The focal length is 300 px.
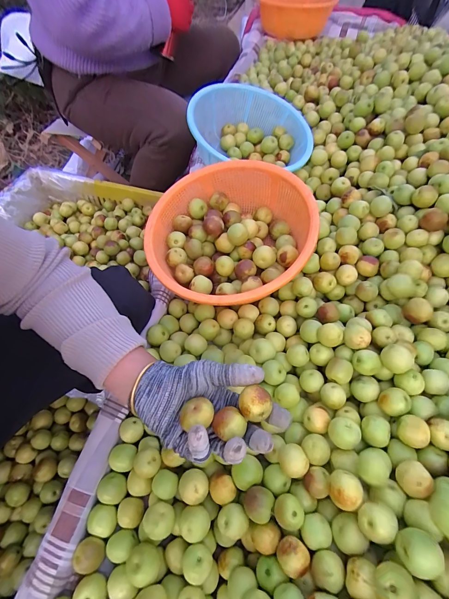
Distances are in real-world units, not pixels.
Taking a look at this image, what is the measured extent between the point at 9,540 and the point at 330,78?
1174 millimetres

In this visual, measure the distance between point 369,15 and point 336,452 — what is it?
5.216 feet

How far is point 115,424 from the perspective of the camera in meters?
0.403

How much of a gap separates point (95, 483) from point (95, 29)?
0.921m

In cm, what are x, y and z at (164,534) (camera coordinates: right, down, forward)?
(-6.5, 25.6, 32.6)

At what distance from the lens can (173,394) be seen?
0.295 meters

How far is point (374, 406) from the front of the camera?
0.379 metres

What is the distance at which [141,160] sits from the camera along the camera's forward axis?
91.5cm

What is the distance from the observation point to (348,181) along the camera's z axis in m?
0.589

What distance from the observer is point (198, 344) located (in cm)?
43.4

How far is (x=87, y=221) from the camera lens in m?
0.853

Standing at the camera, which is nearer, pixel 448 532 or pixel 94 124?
pixel 448 532

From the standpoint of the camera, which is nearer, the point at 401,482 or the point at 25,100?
the point at 401,482

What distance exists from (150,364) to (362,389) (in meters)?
0.264

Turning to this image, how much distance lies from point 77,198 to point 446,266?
0.934 metres

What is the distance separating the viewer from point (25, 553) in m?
0.454

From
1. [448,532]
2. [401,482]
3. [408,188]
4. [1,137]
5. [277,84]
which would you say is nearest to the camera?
[448,532]

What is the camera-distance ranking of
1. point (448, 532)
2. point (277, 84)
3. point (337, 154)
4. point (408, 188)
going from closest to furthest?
point (448, 532) < point (408, 188) < point (337, 154) < point (277, 84)

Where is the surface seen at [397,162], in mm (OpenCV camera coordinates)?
(336, -265, 582)

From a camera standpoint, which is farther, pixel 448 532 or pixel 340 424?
pixel 340 424

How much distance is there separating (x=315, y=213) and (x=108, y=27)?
72.4cm

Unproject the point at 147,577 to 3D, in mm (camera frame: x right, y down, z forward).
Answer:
(-80, 286, 309)

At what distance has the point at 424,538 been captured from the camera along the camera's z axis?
0.877 ft
